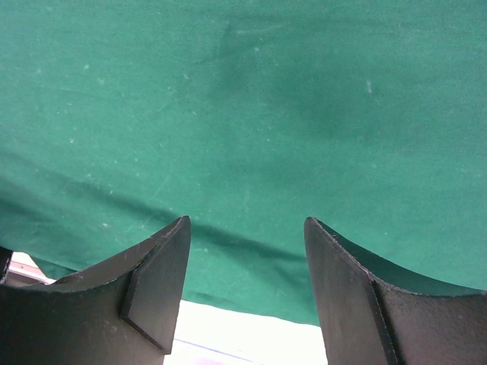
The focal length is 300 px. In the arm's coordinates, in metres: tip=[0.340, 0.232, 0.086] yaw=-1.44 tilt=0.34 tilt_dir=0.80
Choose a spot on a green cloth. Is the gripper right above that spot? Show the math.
Green cloth: pixel (249, 117)
Going straight down, the gripper lands at: (270, 153)
Error right in the image ≈ -0.015 m
Error up in the image ≈ 0.025 m
Image right, in the arm's axes = (cos(yaw), sin(yaw)) = (cos(-1.44), sin(-1.44)) = (0.130, -0.991)
Image up, in the arm's axes = (-sin(yaw), cos(yaw)) = (0.991, 0.130)
Move = error right · image right + error up · image up = -0.015 · (0.130, -0.991) + 0.025 · (0.991, 0.130) = (0.023, 0.018) m
Target = tip + move = (0.340, 0.232) + (0.023, 0.018) = (0.363, 0.250) m
Length of the move = √(0.023² + 0.018²) = 0.029 m
Lined up (within 0.02 m)? 0.029 ≥ 0.02, so no
